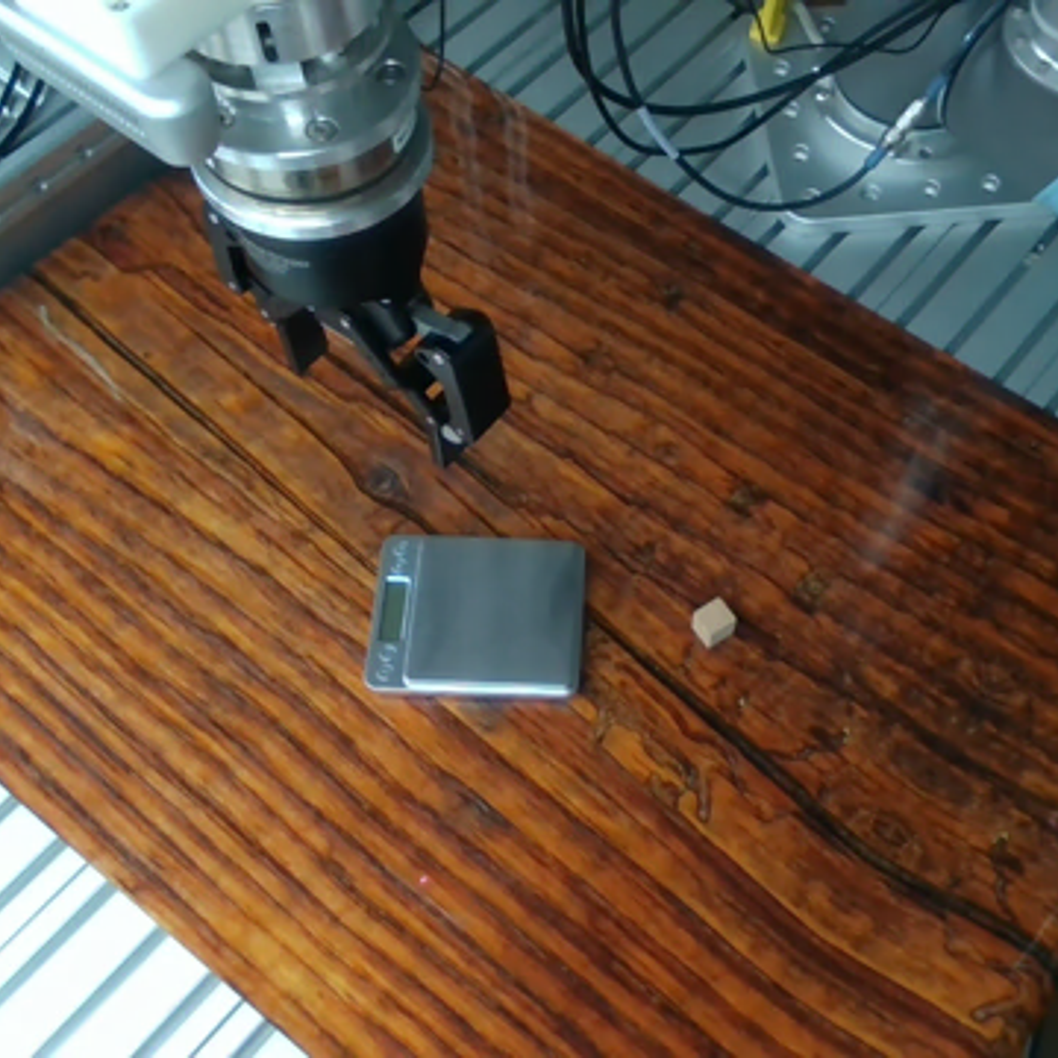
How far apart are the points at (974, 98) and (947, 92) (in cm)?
2.2
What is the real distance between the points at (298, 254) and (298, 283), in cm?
1.8
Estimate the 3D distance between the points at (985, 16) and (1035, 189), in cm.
11.7
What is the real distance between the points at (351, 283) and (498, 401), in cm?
8.8
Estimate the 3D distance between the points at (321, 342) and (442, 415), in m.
0.108
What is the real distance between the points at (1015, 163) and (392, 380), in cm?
51.8
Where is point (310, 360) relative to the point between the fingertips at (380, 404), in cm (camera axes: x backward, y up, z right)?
-1.1, 2.2, -3.6
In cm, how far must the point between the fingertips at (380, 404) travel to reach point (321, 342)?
4.5
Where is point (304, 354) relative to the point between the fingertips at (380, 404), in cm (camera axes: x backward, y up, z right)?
-0.4, 2.4, -3.7
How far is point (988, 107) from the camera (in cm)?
89.6
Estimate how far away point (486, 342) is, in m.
0.554
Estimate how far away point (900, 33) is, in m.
0.923
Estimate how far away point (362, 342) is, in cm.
56.3
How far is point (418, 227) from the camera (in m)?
0.536
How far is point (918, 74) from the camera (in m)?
0.929
